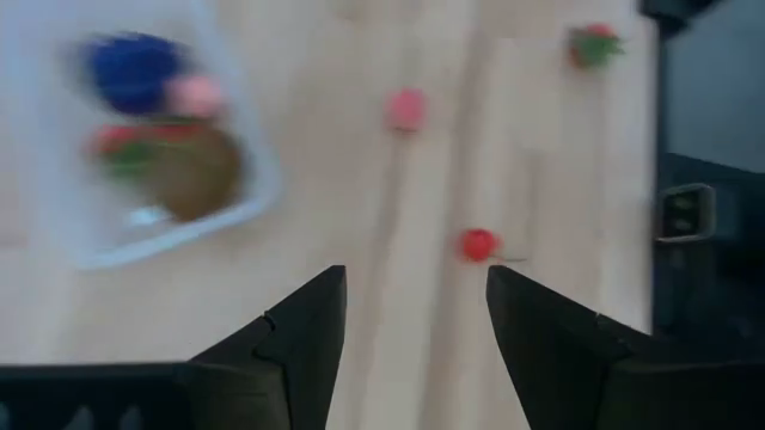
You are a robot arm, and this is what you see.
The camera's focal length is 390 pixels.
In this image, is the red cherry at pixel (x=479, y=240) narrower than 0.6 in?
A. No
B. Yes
A
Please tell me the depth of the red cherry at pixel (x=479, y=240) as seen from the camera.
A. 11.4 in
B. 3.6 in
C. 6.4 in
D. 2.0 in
A
